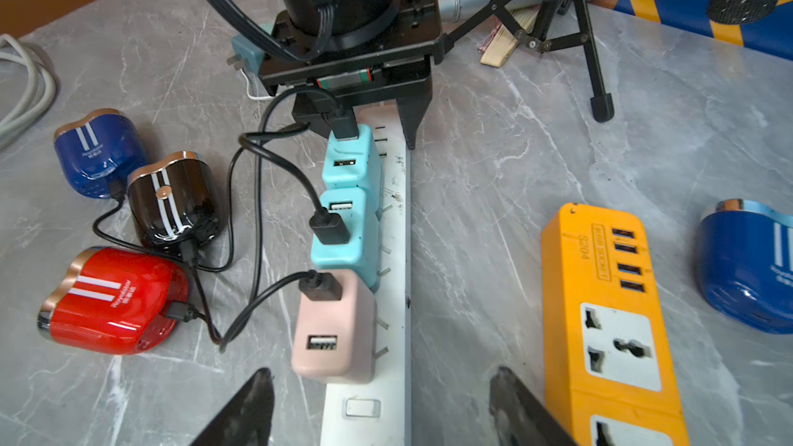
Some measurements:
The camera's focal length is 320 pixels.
Tell me how to nudge the arm so it's aiming right at the blue shaver near (98, 144).
[A] right 224 millimetres, up 16 millimetres [B] left 224 millimetres, up 16 millimetres
[B]
What is the distance that the fingertips are from the white strip near (82, 278)?
[A] 193 millimetres [B] 117 millimetres [C] 70 millimetres
[A]
would 400 millimetres of forward travel leave the gripper short of the blue shaver near (98, 144)
[A] Yes [B] No
[B]
